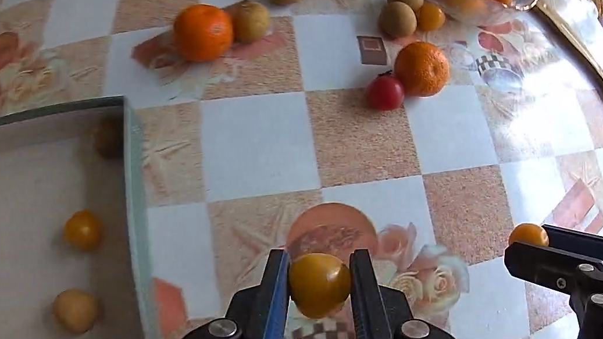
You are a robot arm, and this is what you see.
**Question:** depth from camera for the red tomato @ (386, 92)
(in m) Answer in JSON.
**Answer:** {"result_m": 0.216}

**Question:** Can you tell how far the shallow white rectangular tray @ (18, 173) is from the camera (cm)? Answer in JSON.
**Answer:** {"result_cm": 17.0}

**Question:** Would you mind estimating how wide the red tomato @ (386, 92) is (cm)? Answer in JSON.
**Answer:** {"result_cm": 2.4}

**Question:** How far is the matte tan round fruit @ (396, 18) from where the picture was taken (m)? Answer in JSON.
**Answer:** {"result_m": 0.234}

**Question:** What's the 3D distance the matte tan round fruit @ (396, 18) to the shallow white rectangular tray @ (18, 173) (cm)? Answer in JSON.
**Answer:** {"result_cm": 27.8}

